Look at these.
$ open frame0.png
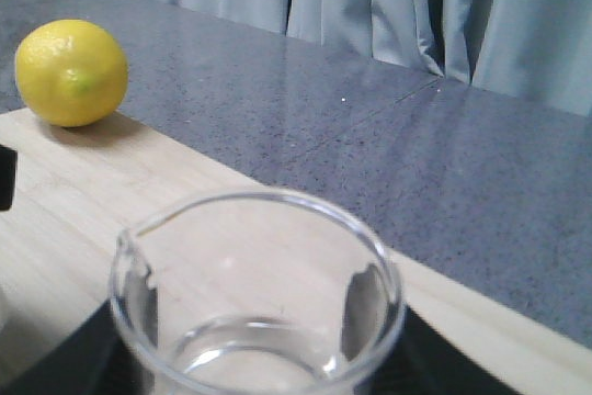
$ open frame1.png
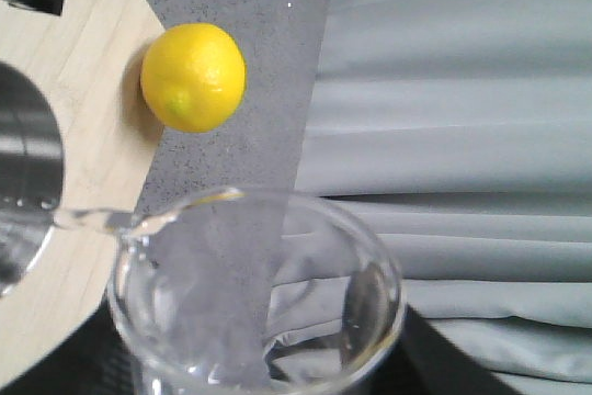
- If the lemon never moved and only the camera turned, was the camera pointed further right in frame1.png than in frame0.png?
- No.
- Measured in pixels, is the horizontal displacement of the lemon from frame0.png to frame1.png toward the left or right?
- Right.
